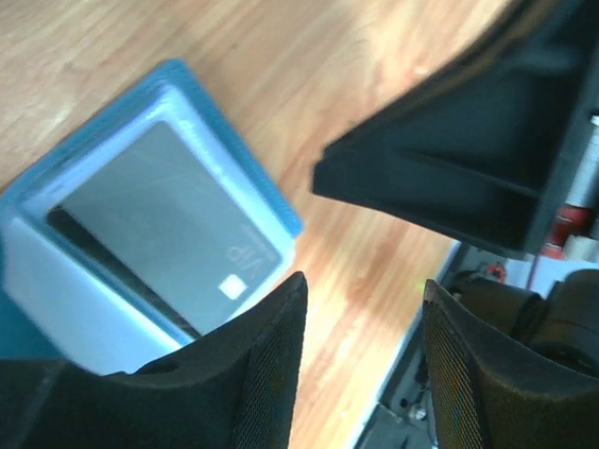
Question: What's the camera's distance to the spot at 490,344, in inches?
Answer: 3.3in.

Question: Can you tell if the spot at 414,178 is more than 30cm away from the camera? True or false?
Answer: False.

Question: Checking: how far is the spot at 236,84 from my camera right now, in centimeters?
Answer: 21.8cm.

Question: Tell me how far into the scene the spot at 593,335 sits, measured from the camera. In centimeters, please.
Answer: 25.4cm.

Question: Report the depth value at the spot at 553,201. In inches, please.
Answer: 5.1in.

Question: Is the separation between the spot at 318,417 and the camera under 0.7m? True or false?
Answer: True.

